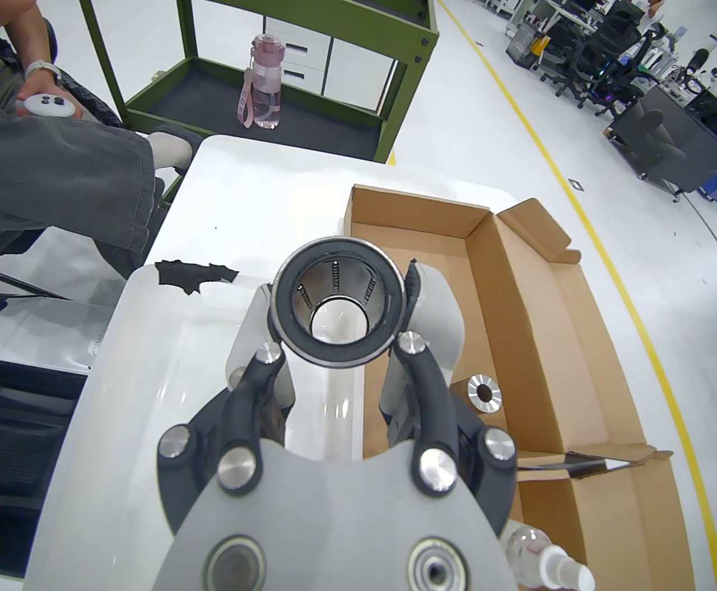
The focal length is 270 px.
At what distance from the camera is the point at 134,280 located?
8.36 inches

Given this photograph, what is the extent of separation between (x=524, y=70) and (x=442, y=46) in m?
1.22

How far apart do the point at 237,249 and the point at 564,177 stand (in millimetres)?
2482

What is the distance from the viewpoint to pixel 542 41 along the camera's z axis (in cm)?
291.3

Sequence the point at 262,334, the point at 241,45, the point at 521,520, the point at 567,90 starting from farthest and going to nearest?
the point at 567,90
the point at 241,45
the point at 521,520
the point at 262,334

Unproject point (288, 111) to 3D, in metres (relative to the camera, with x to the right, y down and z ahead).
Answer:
(-0.195, -0.549, 0.830)

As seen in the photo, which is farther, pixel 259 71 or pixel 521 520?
pixel 259 71

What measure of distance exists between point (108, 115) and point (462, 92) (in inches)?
101.50

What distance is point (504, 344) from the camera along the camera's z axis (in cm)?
33.4

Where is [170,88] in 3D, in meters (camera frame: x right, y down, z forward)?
(-0.525, -0.573, 0.742)

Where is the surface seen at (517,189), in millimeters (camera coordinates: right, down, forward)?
(1075, -612, 1669)

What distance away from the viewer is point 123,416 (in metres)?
0.23

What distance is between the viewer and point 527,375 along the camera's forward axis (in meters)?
0.29

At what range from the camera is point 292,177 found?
0.44 m

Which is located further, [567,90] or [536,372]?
[567,90]

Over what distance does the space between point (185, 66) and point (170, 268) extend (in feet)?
3.09

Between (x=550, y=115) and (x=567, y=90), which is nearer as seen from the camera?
(x=550, y=115)

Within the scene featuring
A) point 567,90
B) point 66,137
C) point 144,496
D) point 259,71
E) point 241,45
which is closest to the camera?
point 144,496

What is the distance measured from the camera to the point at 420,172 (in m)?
0.51

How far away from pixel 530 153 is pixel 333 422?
2.48m

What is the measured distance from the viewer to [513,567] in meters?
0.17

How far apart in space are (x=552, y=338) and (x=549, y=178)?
210.0cm

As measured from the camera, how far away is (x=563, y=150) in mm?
2167
